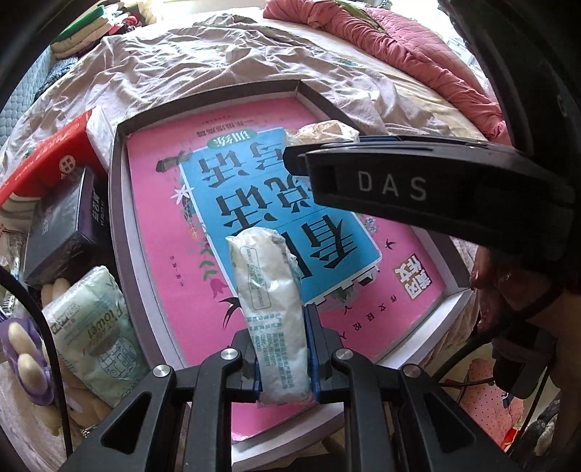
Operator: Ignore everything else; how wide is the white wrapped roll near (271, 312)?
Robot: 0.9in
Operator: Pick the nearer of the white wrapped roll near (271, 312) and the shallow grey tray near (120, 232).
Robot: the white wrapped roll
